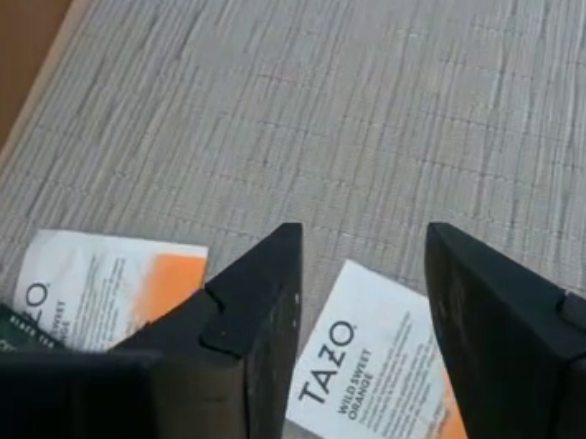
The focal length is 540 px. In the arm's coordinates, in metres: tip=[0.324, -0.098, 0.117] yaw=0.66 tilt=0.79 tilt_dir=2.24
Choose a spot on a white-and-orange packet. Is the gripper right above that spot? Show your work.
White-and-orange packet: pixel (363, 373)
Spot straight below the gripper: (331, 331)
Error right in the picture ≈ 0.013 m
Error up in the picture ≈ -0.016 m
Picture right, in the arm's axes = (cos(yaw), sin(yaw)) = (cos(0.66), sin(0.66)) = (0.790, 0.613)
Picture up, in the arm's axes = (-sin(yaw), cos(yaw)) = (-0.613, 0.790)
Move = error right · picture right + error up · picture up = 0.013 · (0.790, 0.613) + (-0.016) · (-0.613, 0.790) = (0.020, -0.005) m
Target = tip + move = (0.324, -0.098) + (0.020, -0.005) = (0.344, -0.103) m
Distance to move = √(0.020² + (-0.005)²) = 0.021 m
Lined up (within 0.02 m)? 0.021 ≥ 0.02, so no
